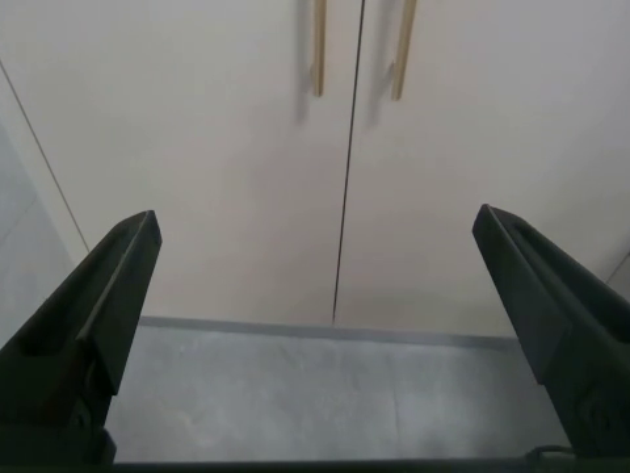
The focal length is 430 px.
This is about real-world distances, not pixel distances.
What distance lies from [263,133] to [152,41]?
0.155m

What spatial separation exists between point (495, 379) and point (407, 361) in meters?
0.173

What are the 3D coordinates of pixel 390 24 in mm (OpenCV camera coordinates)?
(74, -210, 431)

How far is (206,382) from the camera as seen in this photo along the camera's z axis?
83.1 cm

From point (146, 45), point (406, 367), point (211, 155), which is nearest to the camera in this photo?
point (146, 45)

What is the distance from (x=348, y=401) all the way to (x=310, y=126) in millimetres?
546

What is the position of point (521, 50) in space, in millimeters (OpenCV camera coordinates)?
(209, -188, 447)

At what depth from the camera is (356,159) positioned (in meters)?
0.543

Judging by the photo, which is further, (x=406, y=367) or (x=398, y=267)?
(x=406, y=367)

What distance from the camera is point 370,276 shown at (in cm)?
70.0

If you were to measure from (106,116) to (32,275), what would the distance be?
0.888 feet

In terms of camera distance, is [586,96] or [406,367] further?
[406,367]

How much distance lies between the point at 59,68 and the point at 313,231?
1.235 ft

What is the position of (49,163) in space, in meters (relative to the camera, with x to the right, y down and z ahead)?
(-0.356, -0.098, 0.550)

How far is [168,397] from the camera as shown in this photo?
2.648ft

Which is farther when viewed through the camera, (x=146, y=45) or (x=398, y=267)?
(x=398, y=267)

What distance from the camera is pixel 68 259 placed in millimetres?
685

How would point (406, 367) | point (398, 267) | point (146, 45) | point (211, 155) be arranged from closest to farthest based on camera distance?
point (146, 45)
point (211, 155)
point (398, 267)
point (406, 367)

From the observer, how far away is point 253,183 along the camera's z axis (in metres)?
0.572

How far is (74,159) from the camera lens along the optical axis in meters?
0.547

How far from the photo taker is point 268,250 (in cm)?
66.1

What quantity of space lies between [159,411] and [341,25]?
72.2cm

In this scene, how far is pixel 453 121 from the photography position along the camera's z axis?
1.656 ft
